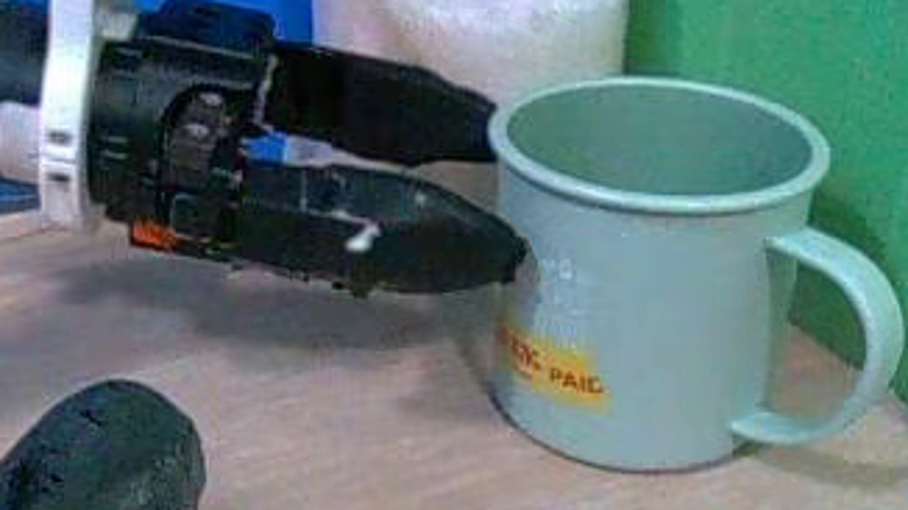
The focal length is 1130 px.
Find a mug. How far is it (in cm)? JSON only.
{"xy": [669, 285], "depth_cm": 26.0}
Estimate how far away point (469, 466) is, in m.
0.29
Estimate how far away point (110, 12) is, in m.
0.26
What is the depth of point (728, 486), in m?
0.29
